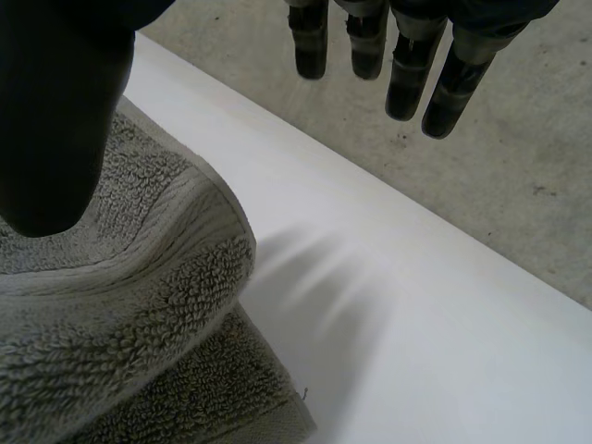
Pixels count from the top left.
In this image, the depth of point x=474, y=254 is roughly 491 mm.
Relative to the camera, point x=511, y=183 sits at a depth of 522 mm.
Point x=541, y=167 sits 502 mm from the camera.
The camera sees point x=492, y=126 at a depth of 518 mm.
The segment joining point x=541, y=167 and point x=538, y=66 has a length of 135 mm.
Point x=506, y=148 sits 516 mm from the camera.
